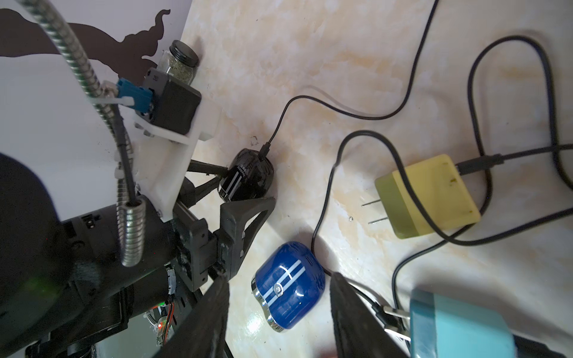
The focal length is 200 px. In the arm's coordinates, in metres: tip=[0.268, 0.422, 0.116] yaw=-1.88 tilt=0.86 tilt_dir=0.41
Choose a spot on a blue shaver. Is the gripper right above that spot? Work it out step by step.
Blue shaver: pixel (288, 294)
Spot straight below the gripper: (351, 249)
Gap right in the image: about -0.046 m
Gap up in the image: about -0.036 m
Image right, in the arm's axes = (cos(yaw), sin(yaw)) = (cos(-1.88), sin(-1.88)) = (-0.304, -0.953)
Image up, in the arm's axes = (-sin(yaw), cos(yaw)) = (0.953, -0.304)
Move = gap right * image right + gap up * image up = -0.046 * (-0.304, -0.953) + (-0.036) * (0.953, -0.304) = (-0.020, 0.055) m
Target = tip + move = (0.268, 0.422) + (-0.020, 0.055) = (0.248, 0.477) m
Length of the move = sqrt((-0.020)^2 + 0.055^2) = 0.059 m
Lined up (within 0.02 m)? 0.059 >= 0.02, so no
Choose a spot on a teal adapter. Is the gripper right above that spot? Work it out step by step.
Teal adapter: pixel (459, 325)
Spot straight below the gripper: (351, 249)
Gap right in the image: about 0.066 m
Gap up in the image: about -0.027 m
Image right, in the arm's axes = (cos(yaw), sin(yaw)) = (cos(-1.88), sin(-1.88)) = (-0.304, -0.953)
Image up, in the arm's axes = (-sin(yaw), cos(yaw)) = (0.953, -0.304)
Move = gap right * image right + gap up * image up = 0.066 * (-0.304, -0.953) + (-0.027) * (0.953, -0.304) = (-0.046, -0.055) m
Target = tip + move = (0.268, 0.422) + (-0.046, -0.055) = (0.222, 0.367) m
Length of the move = sqrt((-0.046)^2 + (-0.055)^2) = 0.072 m
Lined up (within 0.02 m)? 0.072 >= 0.02, so no
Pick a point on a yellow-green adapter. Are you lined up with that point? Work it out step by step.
Yellow-green adapter: pixel (428, 195)
Spot straight below the gripper: (351, 249)
Gap right in the image: about 0.058 m
Gap up in the image: about 0.043 m
Image right, in the arm's axes = (cos(yaw), sin(yaw)) = (cos(-1.88), sin(-1.88)) = (-0.304, -0.953)
Image up, in the arm's axes = (-sin(yaw), cos(yaw)) = (0.953, -0.304)
Move = gap right * image right + gap up * image up = 0.058 * (-0.304, -0.953) + 0.043 * (0.953, -0.304) = (0.023, -0.068) m
Target = tip + move = (0.268, 0.422) + (0.023, -0.068) = (0.291, 0.354) m
Length of the move = sqrt(0.023^2 + (-0.068)^2) = 0.072 m
Lined up (within 0.02 m)? 0.072 >= 0.02, so no
